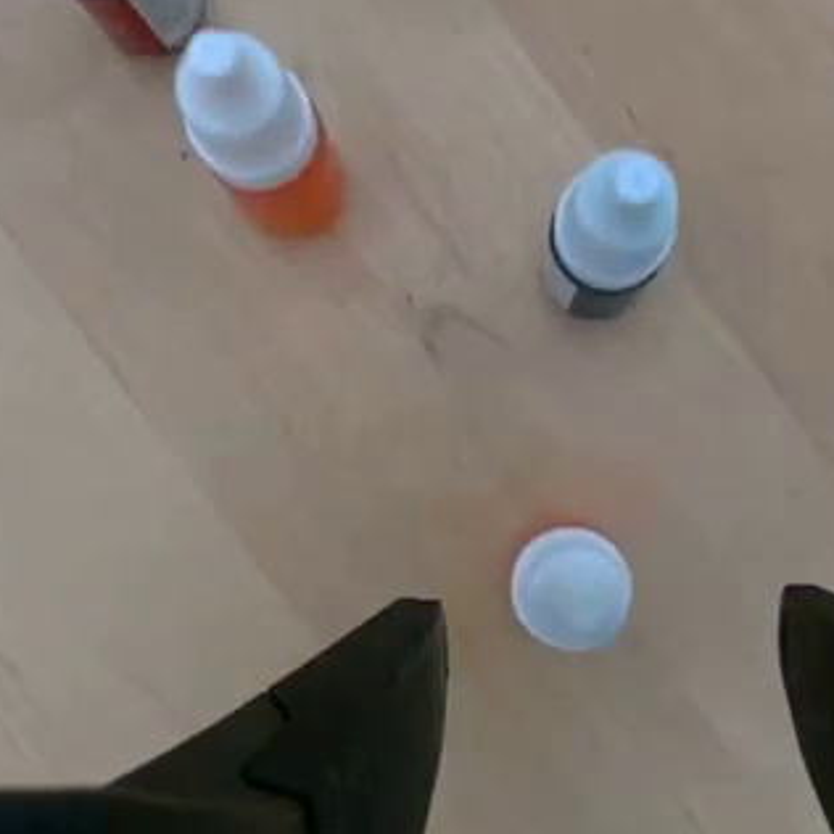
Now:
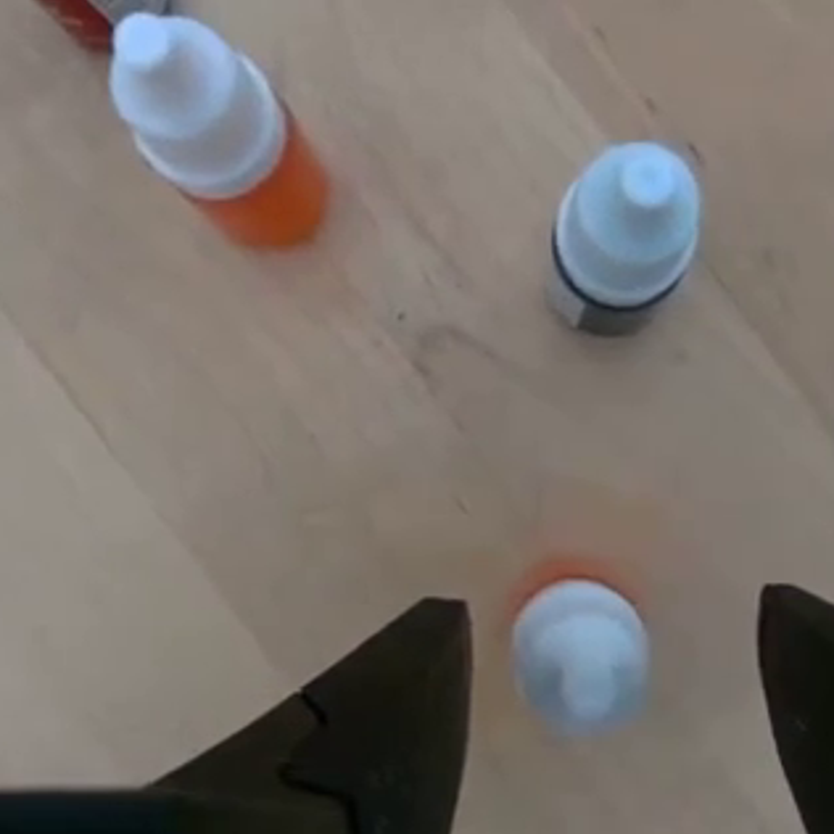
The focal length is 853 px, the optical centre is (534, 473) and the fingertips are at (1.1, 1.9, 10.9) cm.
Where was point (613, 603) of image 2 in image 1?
[601, 547]
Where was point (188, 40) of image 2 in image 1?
[249, 55]
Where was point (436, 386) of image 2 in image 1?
[441, 361]
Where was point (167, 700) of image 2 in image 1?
[195, 645]
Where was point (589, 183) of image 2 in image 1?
[586, 185]
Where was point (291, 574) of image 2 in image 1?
[310, 530]
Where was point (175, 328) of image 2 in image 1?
[207, 307]
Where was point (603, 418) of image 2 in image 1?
[589, 389]
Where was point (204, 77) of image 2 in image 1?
[259, 87]
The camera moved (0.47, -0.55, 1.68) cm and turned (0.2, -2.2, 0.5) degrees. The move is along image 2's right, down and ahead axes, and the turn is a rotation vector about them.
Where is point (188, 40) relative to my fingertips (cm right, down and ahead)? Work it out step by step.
Match in image 1: (249, 55)
Lens distortion: small
Corrected for the turn = (249, 55) rotated by (-0.2, 2.2, -0.5) degrees = (282, 66)
Disparity in x = 282 − 188 = 94 px
Pixels from centre = 282 − 534 = -252 px
Depth = (focal length × move right − pixels from centre × move ahead) ÷ disparity = (853 × 0.47 − (-252) × 1.68) ÷ 94 = (400.91 − (-423.36)) ÷ 94 = 824.27 ÷ 94 = 8.8 cm
Right of the camera = (x − centre x) × depth ÷ focal length = (188 − 534) × 8.8 ÷ 853 = -3.6 cm
Down from the camera = (y − centre y) × depth ÷ focal length = (40 − 473) × 8.8 ÷ 853 = -4.5 cm
Offset = (right, down, depth) − fingertips = (-3.6, -4.5, 8.8) − (1.1, 1.9, 10.9) = (-4.7, -6.4, -2.1) cm
Would closing now pinch that exact spot? no
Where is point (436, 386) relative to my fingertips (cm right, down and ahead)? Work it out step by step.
Match in image 1: (441, 361)
Lens distortion: small
Corrected for the turn = (441, 361) rotated by (-0.2, 2.2, -0.5) degrees = (473, 365)
Disparity in x = 473 − 436 = 37 px
Pixels from centre = 473 − 534 = -61 px
Depth = (focal length × move right − pixels from centre × move ahead) ÷ disparity = (853 × 0.47 − (-61) × 1.68) ÷ 37 = (400.91 − (-102.48)) ÷ 37 = 503.39 ÷ 37 = 13.6 cm
Right of the camera = (x − centre x) × depth ÷ focal length = (436 − 534) × 13.6 ÷ 853 = -1.6 cm
Down from the camera = (y − centre y) × depth ÷ focal length = (386 − 473) × 13.6 ÷ 853 = -1.4 cm
Offset = (right, down, depth) − fingertips = (-1.6, -1.4, 13.6) − (1.1, 1.9, 10.9) = (-2.7, -3.3, 2.7) cm
Would closing now pinch that exact spot? no
